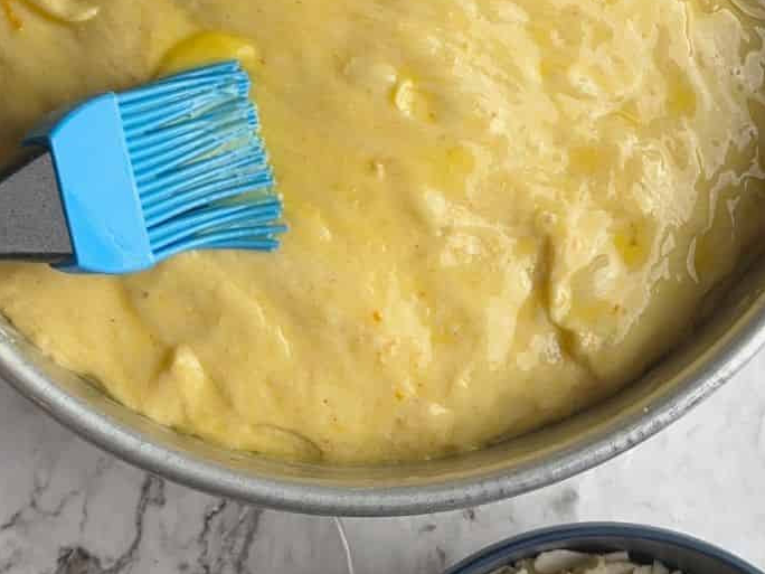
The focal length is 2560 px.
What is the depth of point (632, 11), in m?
0.574
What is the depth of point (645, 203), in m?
0.576
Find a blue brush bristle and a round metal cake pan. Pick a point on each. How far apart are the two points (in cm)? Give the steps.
Blue brush bristle: pixel (200, 163), depth ≈ 56.1 cm
Round metal cake pan: pixel (737, 303), depth ≈ 58.3 cm
Offset in the image plane ≈ 12.5 cm
Depth offset = 58.3 - 56.1 = 2.2 cm
Straight-line distance = √(offset in the image plane² + depth offset²) = √(12.5² + 2.2²) = 12.7 cm
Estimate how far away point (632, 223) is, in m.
0.576
